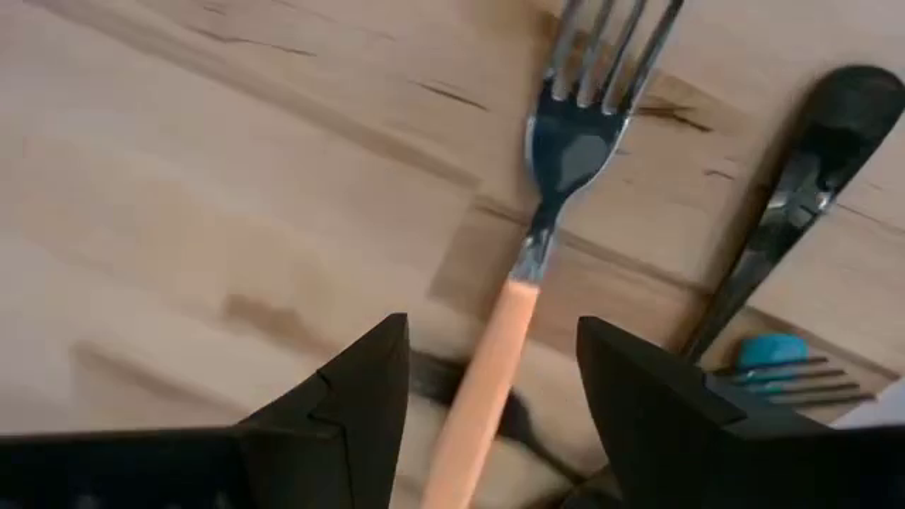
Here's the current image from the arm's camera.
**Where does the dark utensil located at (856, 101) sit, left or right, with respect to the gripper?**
right

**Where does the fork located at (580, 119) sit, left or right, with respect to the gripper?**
right

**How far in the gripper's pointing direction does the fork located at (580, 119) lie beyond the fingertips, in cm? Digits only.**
2.5

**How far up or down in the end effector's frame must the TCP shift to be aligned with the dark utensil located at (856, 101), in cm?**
up by 5.2

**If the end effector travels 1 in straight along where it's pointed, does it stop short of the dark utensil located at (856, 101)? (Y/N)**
N

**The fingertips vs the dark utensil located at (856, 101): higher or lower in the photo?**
lower

